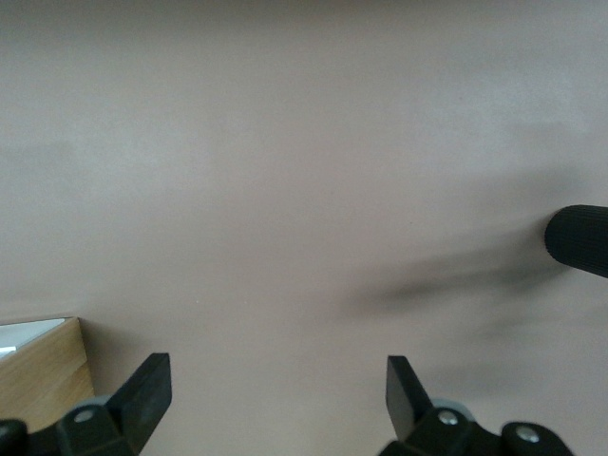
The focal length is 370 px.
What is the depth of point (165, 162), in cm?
54.7
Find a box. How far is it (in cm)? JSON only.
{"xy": [43, 370], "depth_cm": 49.6}
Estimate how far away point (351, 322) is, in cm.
58.5
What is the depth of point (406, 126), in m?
0.544
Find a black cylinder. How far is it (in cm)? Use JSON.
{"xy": [579, 238], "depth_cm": 49.8}
